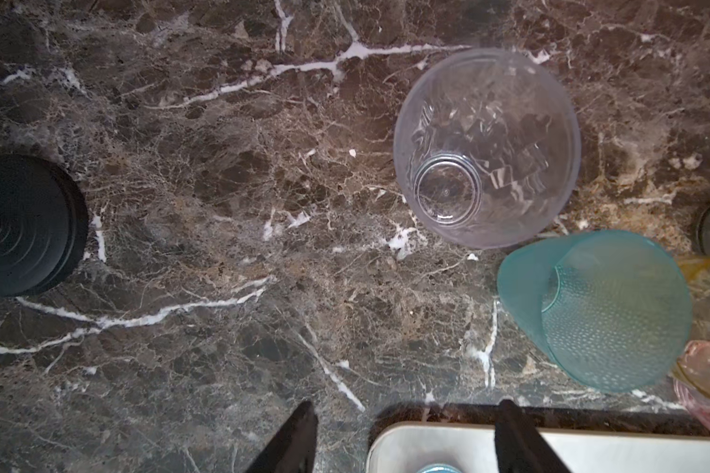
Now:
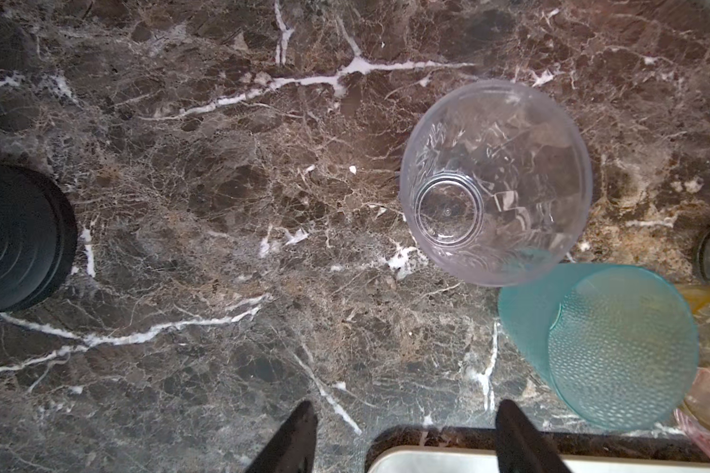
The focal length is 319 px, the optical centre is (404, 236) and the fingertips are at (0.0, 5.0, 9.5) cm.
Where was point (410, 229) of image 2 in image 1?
[410, 210]
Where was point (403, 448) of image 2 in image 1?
[405, 423]
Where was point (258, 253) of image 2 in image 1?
[262, 237]
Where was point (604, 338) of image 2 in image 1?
[601, 310]
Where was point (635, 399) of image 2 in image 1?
[630, 364]
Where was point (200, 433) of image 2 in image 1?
[209, 411]
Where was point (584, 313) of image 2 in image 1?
[582, 288]
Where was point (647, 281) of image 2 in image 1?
[640, 248]
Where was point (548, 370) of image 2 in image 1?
[546, 345]
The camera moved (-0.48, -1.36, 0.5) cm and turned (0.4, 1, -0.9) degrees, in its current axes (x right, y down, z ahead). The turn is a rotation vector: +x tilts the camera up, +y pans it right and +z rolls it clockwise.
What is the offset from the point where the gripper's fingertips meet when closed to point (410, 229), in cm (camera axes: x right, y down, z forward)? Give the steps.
Match in image 1: (410, 210)
Lens distortion: small, but non-square pixels can throw off triangulation
Depth ≈ 15.9 cm
Right of the camera = (x - centre x) × depth / focal length = (410 - 404) × 15.9 / 319 = 0.3 cm
Down from the camera = (y - centre y) × depth / focal length = (229 - 236) × 15.9 / 319 = -0.3 cm
From the fingertips = (right, down, depth) - fingertips = (0.3, -0.3, 15.9) - (0.0, 5.0, 9.5) = (0.3, -5.3, 6.4) cm
Between the fingers? no
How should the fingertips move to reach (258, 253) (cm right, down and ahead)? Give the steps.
Match in image 1: (262, 237)
Lens distortion: small
Corrected for the turn = (262, 237) rotated by (-0.4, -1, 0.9) degrees = (255, 237)
Disparity in y = 237 - 253 = -16 px
Pixels from centre = 237 - 236 = 1 px
Depth = (focal length × move down - pixels from centre × move ahead) / disparity = (319 × (-1.36) - 1 × 0.5) / (-16) = (-433.84 - 0.5) / (-16) = -434.34 / (-16) = 27.1 cm
Right of the camera = (x - centre x) × depth / focal length = (258 - 404) × 27.1 / 319 = -12.4 cm
Down from the camera = (y - centre y) × depth / focal length = (253 - 236) × 27.1 / 319 = 1.4 cm
From the fingertips = (right, down, depth) - fingertips = (-12.4, 1.4, 27.1) - (0.0, 5.0, 9.5) = (-12.4, -3.6, 17.6) cm
Between the fingers? no
